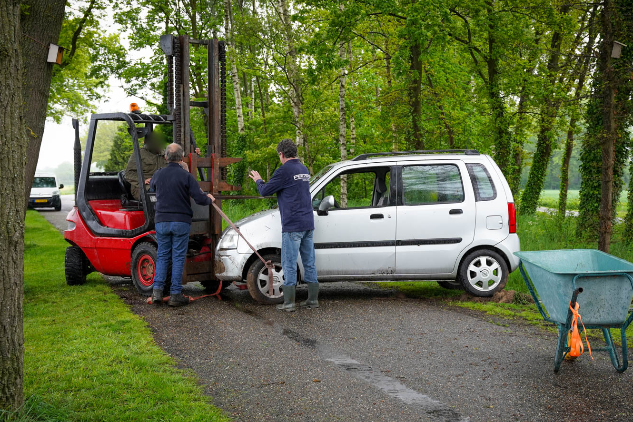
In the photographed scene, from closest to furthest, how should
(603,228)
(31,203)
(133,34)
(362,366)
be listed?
(362,366)
(603,228)
(133,34)
(31,203)

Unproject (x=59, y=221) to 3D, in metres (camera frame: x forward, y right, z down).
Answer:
(25.53, -10.86, 0.45)

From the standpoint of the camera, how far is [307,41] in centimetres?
2142

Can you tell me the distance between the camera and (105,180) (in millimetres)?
9989

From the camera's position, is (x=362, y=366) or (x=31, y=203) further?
(x=31, y=203)

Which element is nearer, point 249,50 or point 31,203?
point 249,50

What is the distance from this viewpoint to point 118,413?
167 inches

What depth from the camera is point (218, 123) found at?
892 cm

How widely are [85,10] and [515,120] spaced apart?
13.5m

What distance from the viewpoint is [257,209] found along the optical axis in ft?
64.5

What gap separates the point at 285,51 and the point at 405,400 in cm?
1730

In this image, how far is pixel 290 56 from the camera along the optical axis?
18.4m

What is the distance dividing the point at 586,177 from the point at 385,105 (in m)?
5.86

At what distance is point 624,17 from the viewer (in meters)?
13.4

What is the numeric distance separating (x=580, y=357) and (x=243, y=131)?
61.8 ft

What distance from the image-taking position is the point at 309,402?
181 inches

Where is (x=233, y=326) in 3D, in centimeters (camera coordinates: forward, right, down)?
(713, -99, 138)

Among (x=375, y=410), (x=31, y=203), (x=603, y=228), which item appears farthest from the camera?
(x=31, y=203)

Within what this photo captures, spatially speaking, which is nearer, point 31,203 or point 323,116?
point 323,116

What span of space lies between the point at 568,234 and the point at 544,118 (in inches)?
186

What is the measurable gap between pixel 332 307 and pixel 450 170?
2.62 m

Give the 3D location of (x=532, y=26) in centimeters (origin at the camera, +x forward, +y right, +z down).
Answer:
(1660, 607, -518)

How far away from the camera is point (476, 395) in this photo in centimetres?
475
